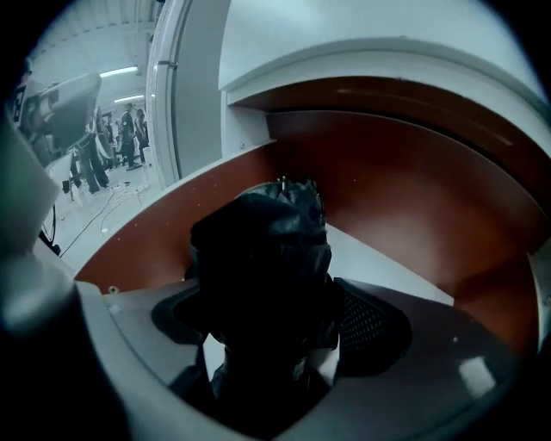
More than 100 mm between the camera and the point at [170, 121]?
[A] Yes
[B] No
A
